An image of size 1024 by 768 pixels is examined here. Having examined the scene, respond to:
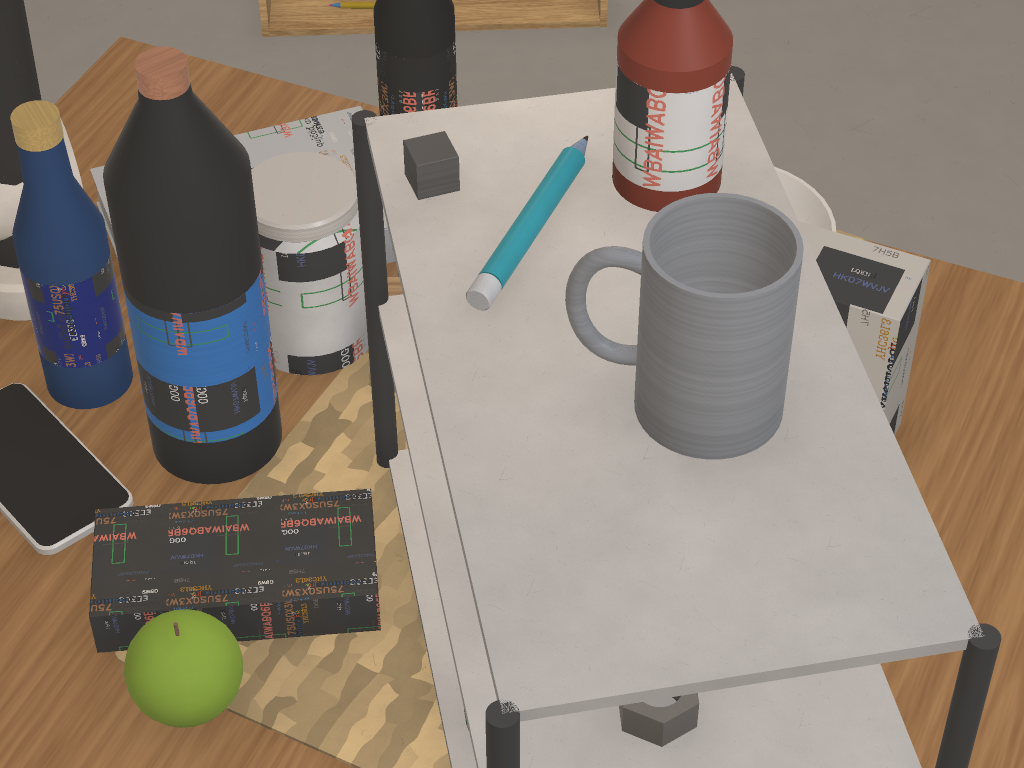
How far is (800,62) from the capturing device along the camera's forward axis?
3.257 metres

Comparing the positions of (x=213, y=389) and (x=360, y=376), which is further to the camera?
(x=360, y=376)

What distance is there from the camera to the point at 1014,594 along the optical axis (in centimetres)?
130.8

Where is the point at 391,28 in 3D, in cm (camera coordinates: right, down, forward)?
(-8.8, -25.9, 150.7)

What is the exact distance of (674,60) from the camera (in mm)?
1058

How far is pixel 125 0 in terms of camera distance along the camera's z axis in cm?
338.5

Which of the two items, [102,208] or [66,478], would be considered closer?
[66,478]

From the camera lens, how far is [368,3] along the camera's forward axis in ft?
10.950

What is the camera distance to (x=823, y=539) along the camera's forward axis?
0.959 metres

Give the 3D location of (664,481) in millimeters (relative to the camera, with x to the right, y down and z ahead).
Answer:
(73, 46, 986)

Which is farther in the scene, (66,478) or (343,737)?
(66,478)

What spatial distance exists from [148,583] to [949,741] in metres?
0.524

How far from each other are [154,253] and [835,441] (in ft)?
1.469

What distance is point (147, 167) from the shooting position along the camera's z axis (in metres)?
1.203

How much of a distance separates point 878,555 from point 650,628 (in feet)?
0.377

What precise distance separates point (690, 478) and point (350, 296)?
1.552 feet

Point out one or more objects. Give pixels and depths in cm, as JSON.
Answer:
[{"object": "cube", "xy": [431, 165], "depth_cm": 112.0}, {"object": "bottle", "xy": [193, 279], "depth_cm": 124.6}]

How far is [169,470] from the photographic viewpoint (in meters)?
1.380
